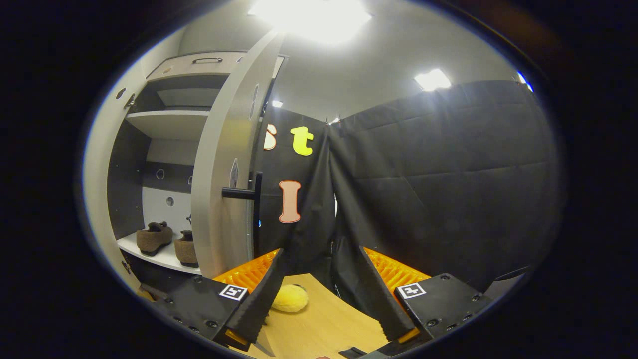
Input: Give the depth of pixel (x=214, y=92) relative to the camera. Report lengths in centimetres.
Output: 38.9
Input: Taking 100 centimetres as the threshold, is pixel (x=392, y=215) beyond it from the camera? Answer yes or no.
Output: no
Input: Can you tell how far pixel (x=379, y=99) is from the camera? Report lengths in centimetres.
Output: 115.7
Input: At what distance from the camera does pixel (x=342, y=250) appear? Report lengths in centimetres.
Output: 105.7
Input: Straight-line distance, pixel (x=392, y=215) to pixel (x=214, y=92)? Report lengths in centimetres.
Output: 103.5
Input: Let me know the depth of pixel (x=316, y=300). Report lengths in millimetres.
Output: 614
